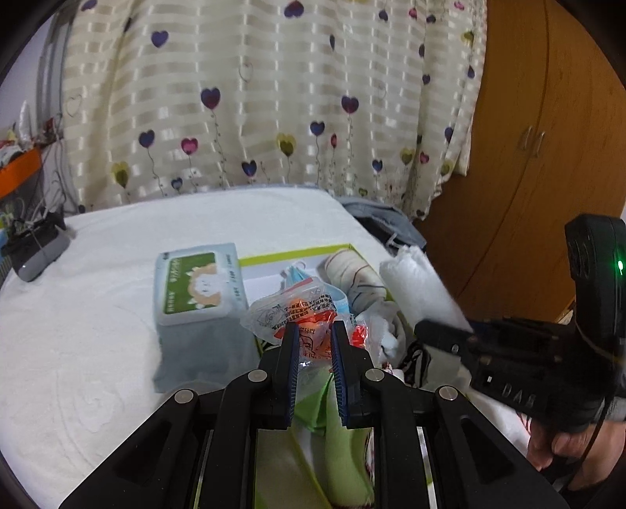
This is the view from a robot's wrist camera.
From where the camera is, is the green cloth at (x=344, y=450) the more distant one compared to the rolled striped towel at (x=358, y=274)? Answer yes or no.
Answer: no
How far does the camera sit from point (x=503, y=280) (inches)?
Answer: 27.6 inches
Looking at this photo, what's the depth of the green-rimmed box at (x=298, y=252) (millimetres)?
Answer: 293 millimetres
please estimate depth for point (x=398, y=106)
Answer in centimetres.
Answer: 65.4 centimetres
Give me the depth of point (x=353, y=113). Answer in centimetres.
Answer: 67.1 centimetres
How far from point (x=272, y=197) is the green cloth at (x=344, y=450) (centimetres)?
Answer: 44.3 centimetres
